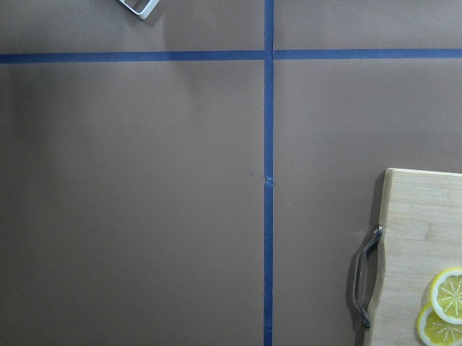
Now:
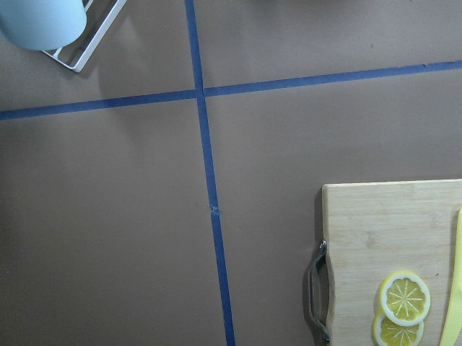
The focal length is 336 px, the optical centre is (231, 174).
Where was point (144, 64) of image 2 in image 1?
[213, 17]
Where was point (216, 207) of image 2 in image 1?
[271, 178]
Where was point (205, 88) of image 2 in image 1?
[275, 50]
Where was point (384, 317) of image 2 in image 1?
[431, 311]
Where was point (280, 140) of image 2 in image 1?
[348, 116]
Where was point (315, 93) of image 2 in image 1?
[393, 68]
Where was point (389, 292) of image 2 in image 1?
[441, 287]
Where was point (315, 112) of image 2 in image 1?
[391, 88]
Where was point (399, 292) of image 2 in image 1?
[451, 289]
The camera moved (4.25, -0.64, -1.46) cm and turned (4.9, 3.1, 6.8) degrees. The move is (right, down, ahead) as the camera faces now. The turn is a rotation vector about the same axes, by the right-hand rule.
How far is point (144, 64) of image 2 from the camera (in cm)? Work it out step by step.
In image 1: (213, 17)
Lens distortion: small
With the camera's turn undone = (213, 17) rotated by (-4.9, -3.1, -6.8) degrees = (179, 54)
Shift in x = 179 - 144 = 35 px
Pixels from centre = 179 - 231 = -52 px
Depth = (focal length * move right - pixels from centre * move ahead) / shift = (336 * 4.25 - (-52) * (-1.46)) / 35 = (1428 - 75.92) / 35 = 1352.08 / 35 = 38.6 cm
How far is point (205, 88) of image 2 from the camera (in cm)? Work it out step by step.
In image 1: (275, 50)
Lens distortion: small
With the camera's turn undone = (275, 50) rotated by (-4.9, -3.1, -6.8) degrees = (243, 79)
Shift in x = 243 - 205 = 38 px
Pixels from centre = 243 - 231 = 12 px
Depth = (focal length * move right - pixels from centre * move ahead) / shift = (336 * 4.25 - 12 * (-1.46)) / 38 = (1428 - (-17.52)) / 38 = 1445.52 / 38 = 38.0 cm
